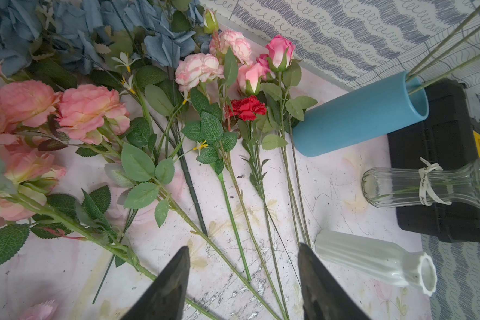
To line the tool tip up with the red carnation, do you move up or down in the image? Up
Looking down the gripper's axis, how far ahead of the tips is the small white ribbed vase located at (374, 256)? 13 cm
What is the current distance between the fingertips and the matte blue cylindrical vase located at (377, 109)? 28 cm
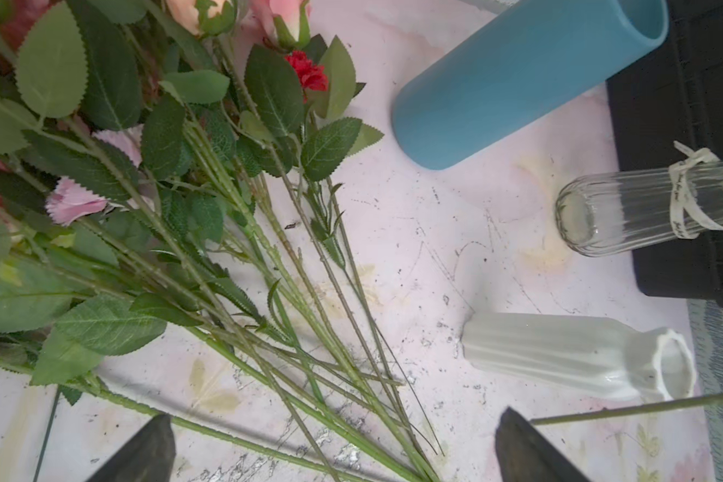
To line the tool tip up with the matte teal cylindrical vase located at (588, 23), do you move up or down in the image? Up
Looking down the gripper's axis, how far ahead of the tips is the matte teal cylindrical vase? 20 cm
